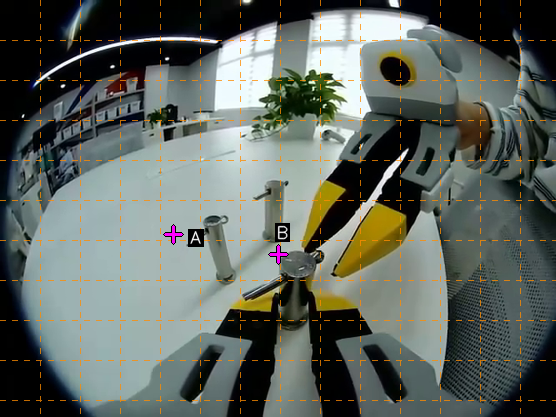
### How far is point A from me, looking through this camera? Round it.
Around 8 in.

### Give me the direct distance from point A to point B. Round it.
Somewhere around 5 in.

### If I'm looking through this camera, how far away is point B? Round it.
Estimated at 7 in.

